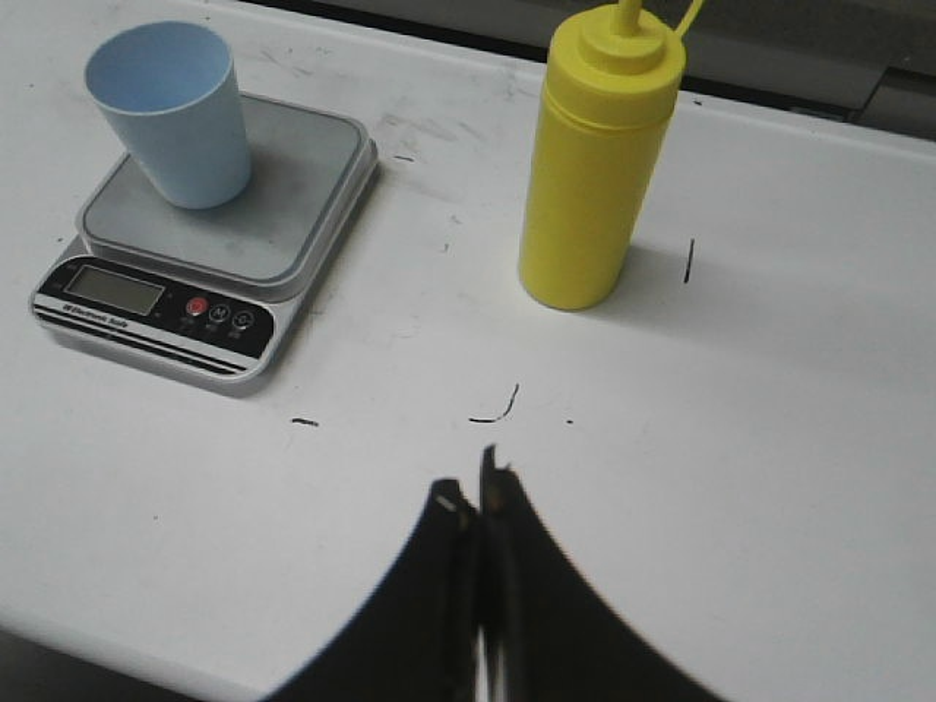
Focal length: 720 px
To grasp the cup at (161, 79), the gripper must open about 7.0cm.
